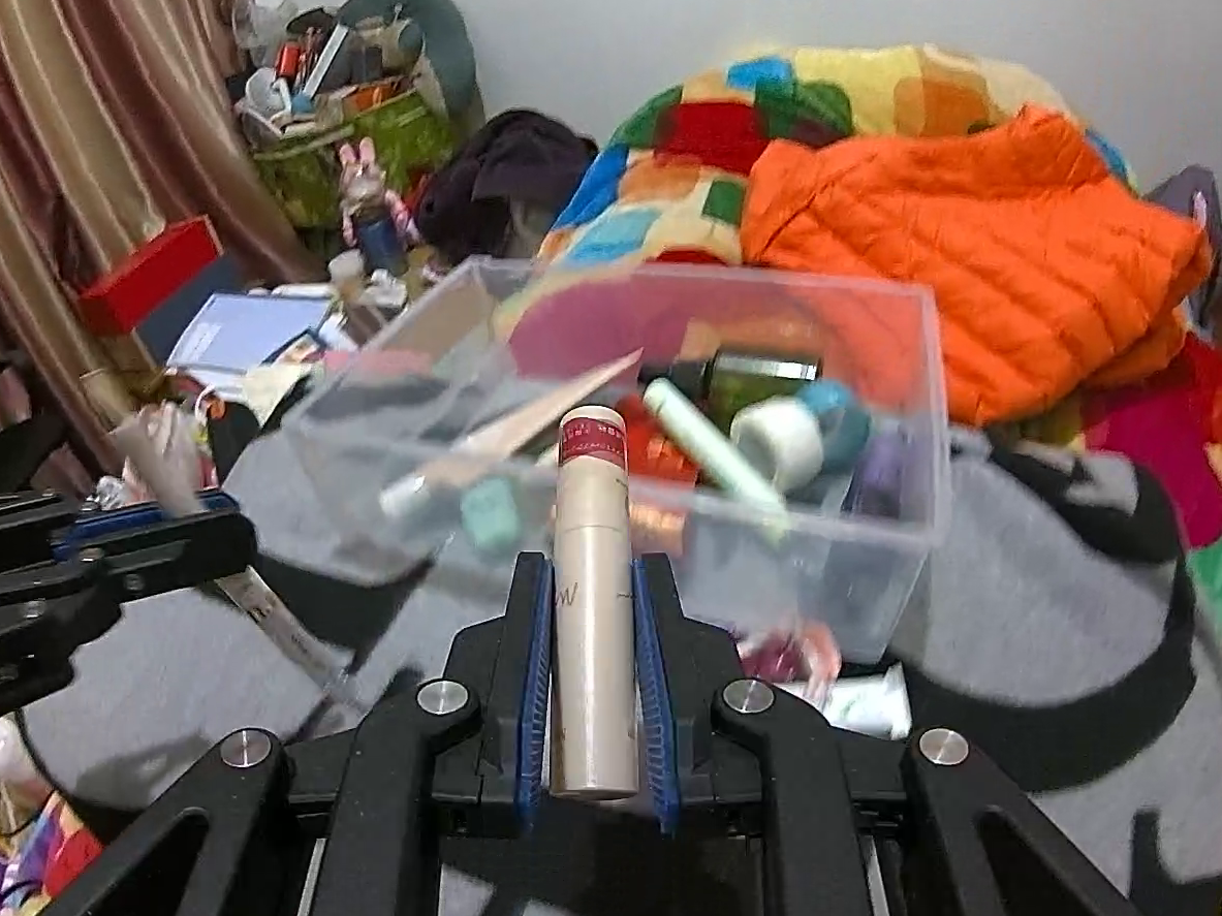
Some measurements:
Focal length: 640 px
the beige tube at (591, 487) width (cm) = 1.3
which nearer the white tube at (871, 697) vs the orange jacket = white tube
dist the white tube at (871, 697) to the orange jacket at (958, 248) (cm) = 42.3
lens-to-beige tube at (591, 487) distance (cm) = 12.7
